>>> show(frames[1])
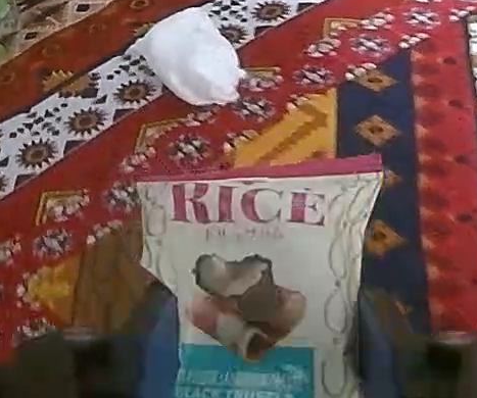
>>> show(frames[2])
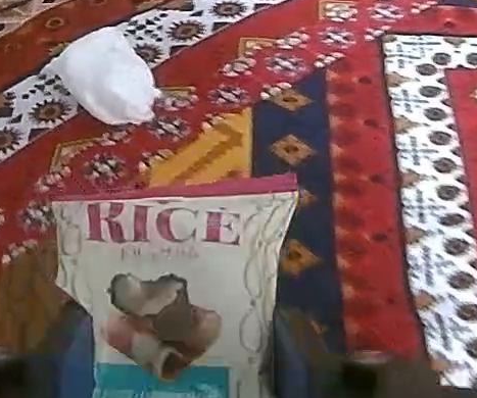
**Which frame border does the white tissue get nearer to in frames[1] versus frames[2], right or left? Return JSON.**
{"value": "right"}

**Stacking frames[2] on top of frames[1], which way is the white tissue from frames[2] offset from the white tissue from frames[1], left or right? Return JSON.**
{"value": "left"}

